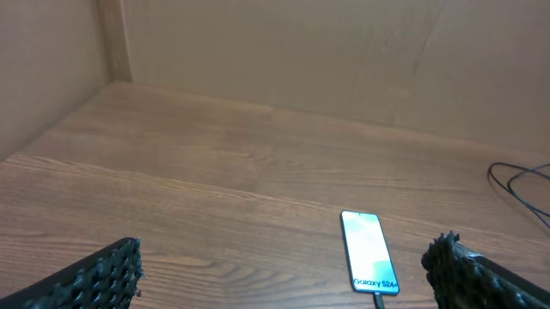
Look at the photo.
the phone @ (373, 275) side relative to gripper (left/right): right
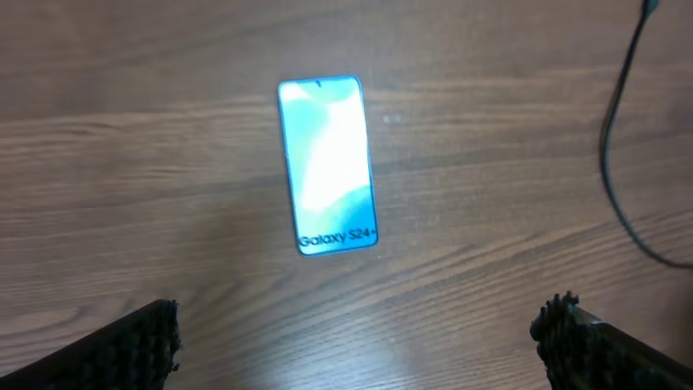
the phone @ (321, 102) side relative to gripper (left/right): left
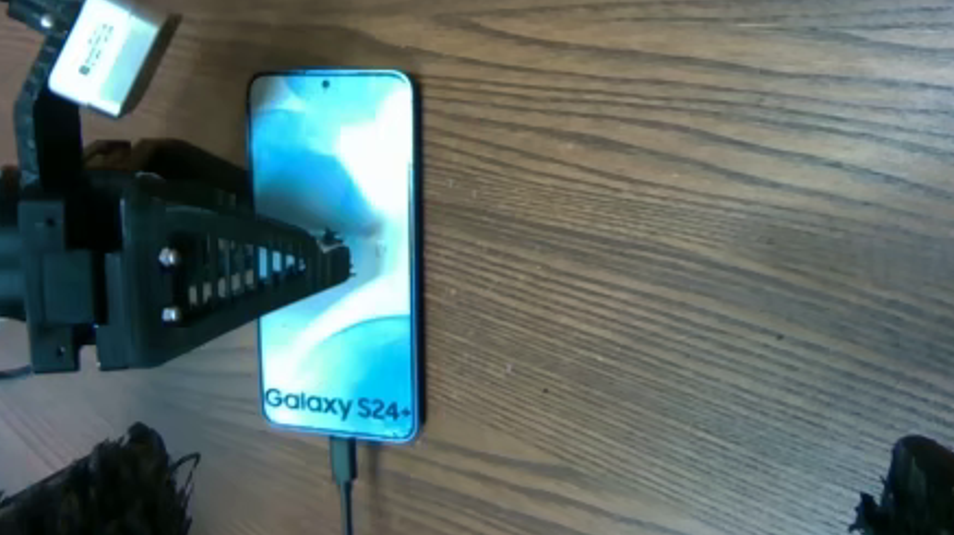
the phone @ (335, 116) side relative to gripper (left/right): left
